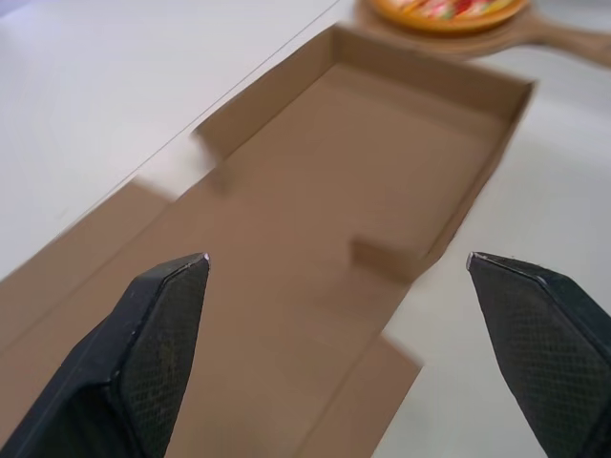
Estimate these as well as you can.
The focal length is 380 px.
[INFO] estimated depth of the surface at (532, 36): 37.2 centimetres
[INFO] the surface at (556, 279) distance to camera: 7.3 centimetres
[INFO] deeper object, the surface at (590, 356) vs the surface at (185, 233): the surface at (185, 233)
